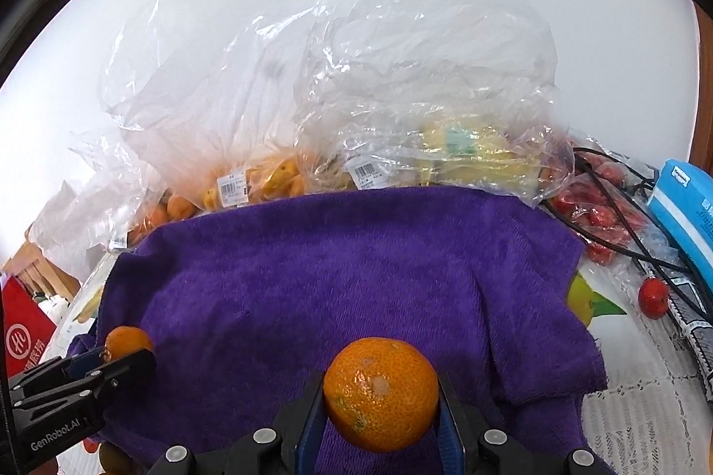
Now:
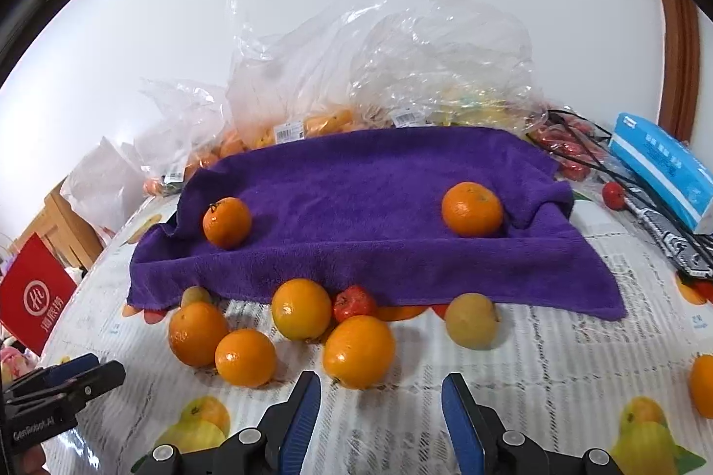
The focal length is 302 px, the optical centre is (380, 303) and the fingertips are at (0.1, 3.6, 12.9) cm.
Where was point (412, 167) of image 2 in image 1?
[370, 255]
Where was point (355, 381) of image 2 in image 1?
out of view
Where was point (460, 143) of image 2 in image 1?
[442, 213]
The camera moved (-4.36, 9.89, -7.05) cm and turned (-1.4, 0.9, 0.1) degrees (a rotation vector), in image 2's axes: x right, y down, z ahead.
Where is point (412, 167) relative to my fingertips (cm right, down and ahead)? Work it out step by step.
Same point in image 1: (370, 255)
Lens distortion: too large to triangulate
Estimated depth ≈ 28.4 cm
Right of the camera ≈ 3.3 cm
Down from the camera ≈ -13.9 cm
From the fingertips = (right, down, depth) - fingertips = (3.3, -13.9, 28.4) - (0.1, 3.6, 12.9) = (3.2, -17.5, 15.5) cm
Between the fingers? no
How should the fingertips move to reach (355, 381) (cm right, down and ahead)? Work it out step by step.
Same point in image 1: out of view, so can't triangulate
Estimated depth ≈ 13.1 cm
Right of the camera = (x - centre x) × depth / focal length = (355 - 380) × 13.1 / 302 = -1.1 cm
Down from the camera = (y - centre y) × depth / focal length = (381 - 303) × 13.1 / 302 = 3.4 cm
From the fingertips = (right, down, depth) - fingertips = (-1.1, 3.4, 13.1) - (0.1, 3.6, 12.9) = (-1.2, -0.2, 0.2) cm
Between the fingers? yes
